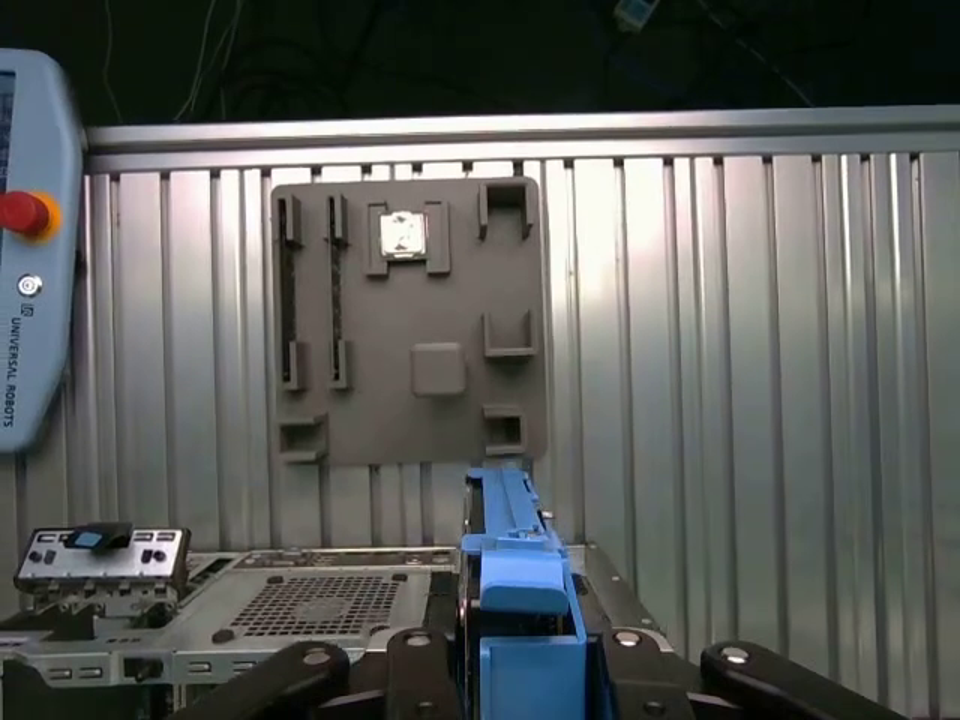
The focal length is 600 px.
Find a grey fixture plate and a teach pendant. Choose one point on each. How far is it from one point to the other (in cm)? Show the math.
Grey fixture plate: at (407, 321), depth ≈ 45.8 cm
Teach pendant: at (32, 239), depth ≈ 42.8 cm
Offset across the image ≈ 27.7 cm
Depth offset = 45.8 - 42.8 = 3.0 cm
Total distance = √(offset across the image² + depth offset²) = √(27.7² + 3.0²) = 27.9 cm
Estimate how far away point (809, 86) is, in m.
1.327
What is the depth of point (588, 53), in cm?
132.2
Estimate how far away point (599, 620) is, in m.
0.124
